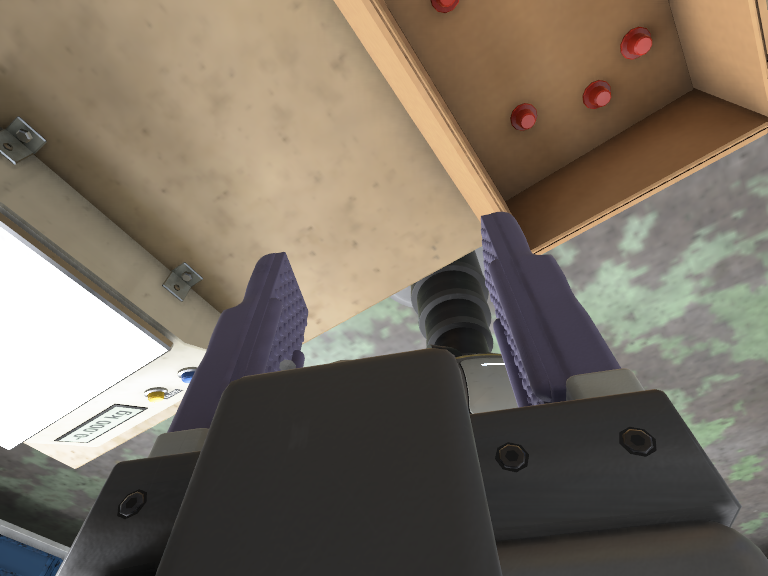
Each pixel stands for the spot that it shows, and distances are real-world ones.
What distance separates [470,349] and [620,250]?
1.012 m

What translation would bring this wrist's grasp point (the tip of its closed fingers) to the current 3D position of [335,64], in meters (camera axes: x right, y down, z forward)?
(-0.043, -0.183, 0.218)

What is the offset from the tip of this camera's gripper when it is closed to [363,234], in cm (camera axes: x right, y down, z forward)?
(-2.3, -5.0, 31.5)

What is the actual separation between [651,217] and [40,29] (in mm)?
1545

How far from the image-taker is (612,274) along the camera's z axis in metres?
1.539

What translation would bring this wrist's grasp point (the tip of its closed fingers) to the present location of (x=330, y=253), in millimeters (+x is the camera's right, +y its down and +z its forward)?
(-61, -30, 329)

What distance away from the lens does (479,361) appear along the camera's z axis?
0.556m

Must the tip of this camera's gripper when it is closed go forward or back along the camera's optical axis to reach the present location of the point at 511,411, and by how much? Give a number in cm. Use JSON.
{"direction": "back", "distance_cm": 8.6}

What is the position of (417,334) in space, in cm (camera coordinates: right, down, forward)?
(12.9, 17.9, 169.9)

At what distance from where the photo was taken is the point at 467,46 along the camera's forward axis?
36.5cm

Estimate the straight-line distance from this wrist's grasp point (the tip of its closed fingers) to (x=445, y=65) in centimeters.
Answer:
28.6

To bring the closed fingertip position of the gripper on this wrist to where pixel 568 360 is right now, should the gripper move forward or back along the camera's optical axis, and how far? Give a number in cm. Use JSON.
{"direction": "back", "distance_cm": 6.9}

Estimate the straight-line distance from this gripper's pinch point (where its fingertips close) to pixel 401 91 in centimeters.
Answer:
23.7

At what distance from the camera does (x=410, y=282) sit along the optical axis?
51.1cm

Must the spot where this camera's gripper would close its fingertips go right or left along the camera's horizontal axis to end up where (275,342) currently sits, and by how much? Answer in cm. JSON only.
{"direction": "left", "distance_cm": 3.3}

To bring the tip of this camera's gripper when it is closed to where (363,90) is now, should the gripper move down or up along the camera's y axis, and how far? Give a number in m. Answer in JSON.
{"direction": "up", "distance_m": 0.166}

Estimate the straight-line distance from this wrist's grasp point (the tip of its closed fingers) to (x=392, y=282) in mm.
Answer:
353

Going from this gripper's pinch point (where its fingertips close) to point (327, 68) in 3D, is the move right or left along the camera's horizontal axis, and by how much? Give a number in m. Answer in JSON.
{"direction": "left", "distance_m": 0.050}

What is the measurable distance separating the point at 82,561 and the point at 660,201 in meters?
1.624

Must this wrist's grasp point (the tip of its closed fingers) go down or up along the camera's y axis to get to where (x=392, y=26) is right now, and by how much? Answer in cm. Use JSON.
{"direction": "up", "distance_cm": 15.5}
